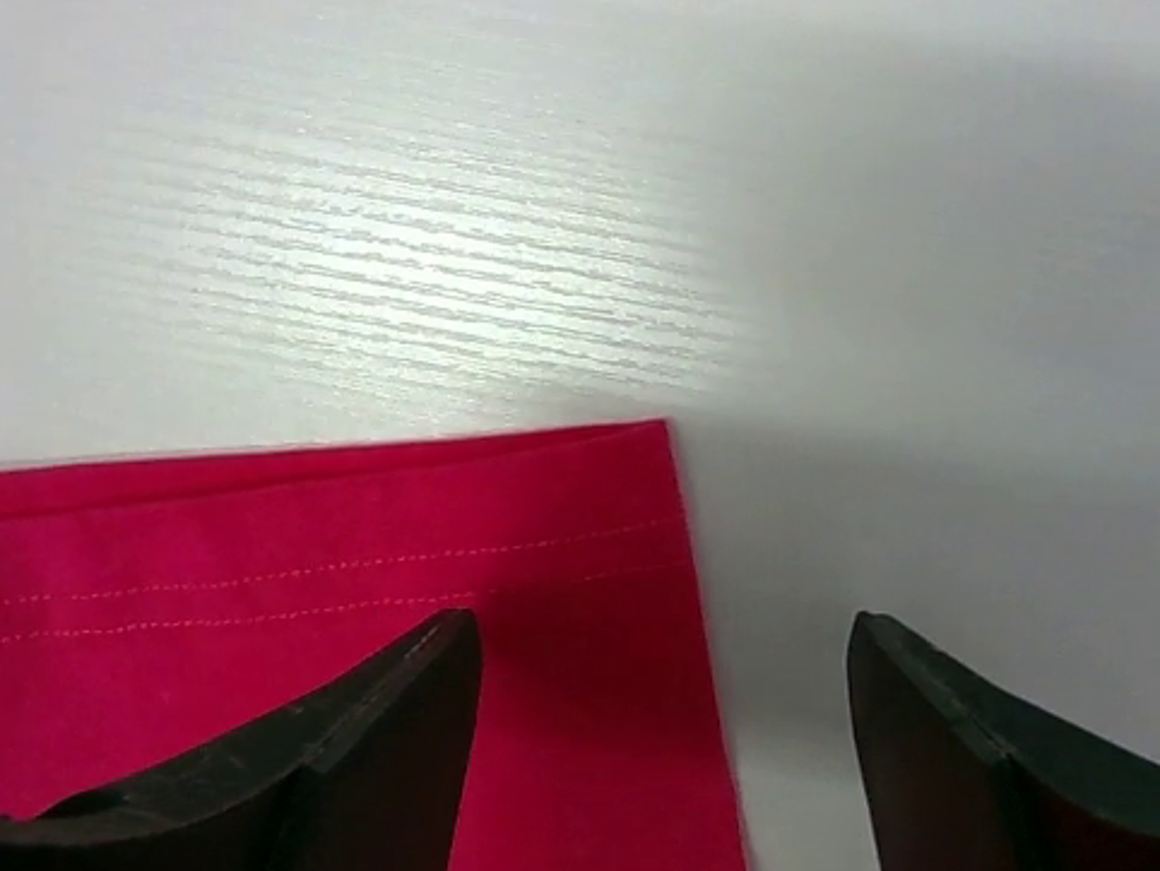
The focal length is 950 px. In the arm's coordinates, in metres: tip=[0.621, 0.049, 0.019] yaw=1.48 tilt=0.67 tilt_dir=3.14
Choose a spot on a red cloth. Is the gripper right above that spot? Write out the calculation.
Red cloth: at (99, 617)
Spot straight below the gripper: (661, 629)
Error right in the image ≈ -0.091 m
Error up in the image ≈ 0.001 m
Image right, in the arm's axes = (cos(yaw), sin(yaw)) = (cos(1.48), sin(1.48)) = (0.091, 0.996)
Image up, in the arm's axes = (-sin(yaw), cos(yaw)) = (-0.996, 0.091)
Move = error right × image right + error up × image up = -0.091 × (0.091, 0.996) + 0.001 × (-0.996, 0.091) = (-0.009, -0.091) m
New position = tip + move = (0.621, 0.049) + (-0.009, -0.091) = (0.612, -0.042) m
Length of the move = √((-0.009)² + (-0.091)²) = 0.091 m
Lined up (within 0.02 m)? 0.091 ≥ 0.02, so no
